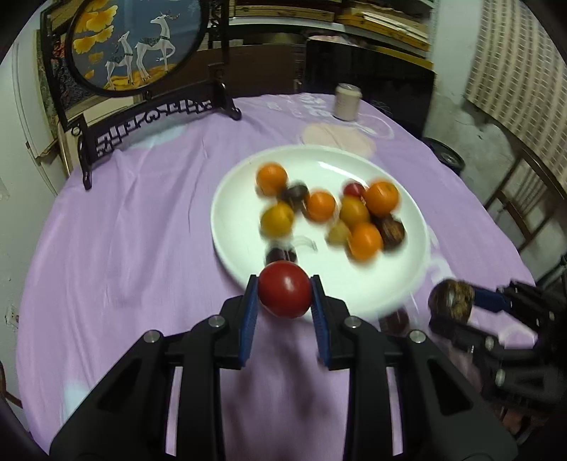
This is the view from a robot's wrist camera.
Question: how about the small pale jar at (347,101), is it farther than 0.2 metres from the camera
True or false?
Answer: true

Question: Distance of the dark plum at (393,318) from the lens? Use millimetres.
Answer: 172 millimetres

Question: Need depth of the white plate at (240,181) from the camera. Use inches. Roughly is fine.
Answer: 11 inches

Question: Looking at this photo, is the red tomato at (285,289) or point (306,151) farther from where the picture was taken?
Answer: point (306,151)

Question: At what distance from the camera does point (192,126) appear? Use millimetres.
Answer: 442 millimetres

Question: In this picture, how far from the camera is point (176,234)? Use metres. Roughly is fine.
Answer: 0.24 metres

